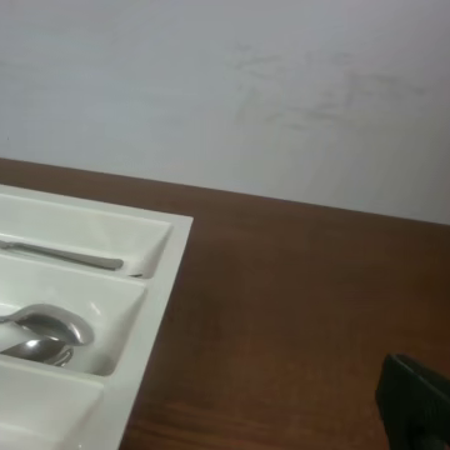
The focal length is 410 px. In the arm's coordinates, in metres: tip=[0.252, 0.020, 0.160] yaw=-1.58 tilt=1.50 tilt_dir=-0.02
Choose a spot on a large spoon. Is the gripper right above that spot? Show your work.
Large spoon: at (49, 320)
Where the gripper would land: below the image
Offset right in the image ≈ -0.091 m
Offset up in the image ≈ 0.187 m
Image right, in the arm's axes = (cos(yaw), sin(yaw)) = (cos(-1.58), sin(-1.58)) = (-0.009, -1.000)
Image up, in the arm's axes = (-sin(yaw), cos(yaw)) = (1.000, -0.009)
Move = offset right × image right + offset up × image up = -0.091 × (-0.009, -1.000) + 0.187 × (1.000, -0.009) = (0.188, 0.089) m
New position = tip + move = (0.252, 0.020) + (0.188, 0.089) = (0.440, 0.109) m
Distance to move = √(0.188² + 0.089²) = 0.208 m
Lined up (within 0.02 m)? 0.208 ≥ 0.02, so no
